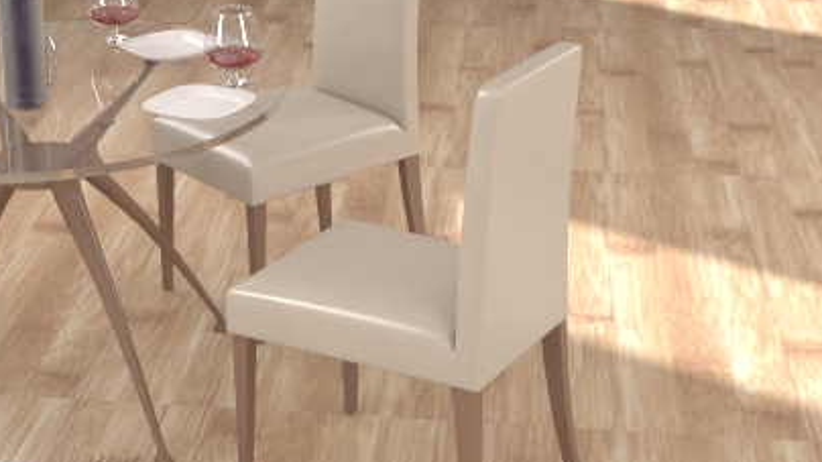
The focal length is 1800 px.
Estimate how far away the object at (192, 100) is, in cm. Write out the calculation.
Endpoints: (144, 101), (255, 101)
Actual size ≈ 25.0 cm
Size in the image = 255 − 144 = 111 px
Distance = focal length × actual size ÷ size in the image = 1800 × 25.0 ÷ 111 = 405.4 cm
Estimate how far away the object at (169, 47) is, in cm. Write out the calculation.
Endpoints: (121, 46), (206, 36)
Actual size ≈ 21.6 cm
Size in the image = √((206 − 121)² + (46 − 36)²) = 86 px
Distance = focal length × actual size ÷ size in the image = 1800 × 21.6 ÷ 86 = 452.1 cm
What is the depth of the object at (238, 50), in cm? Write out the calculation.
Endpoints: (232, 4), (237, 87)
Actual size ≈ 19.5 cm
Size in the image = √((237 − 232)² + (87 − 4)²) = 83 px
Distance = focal length × actual size ÷ size in the image = 1800 × 19.5 ÷ 83 = 422.9 cm
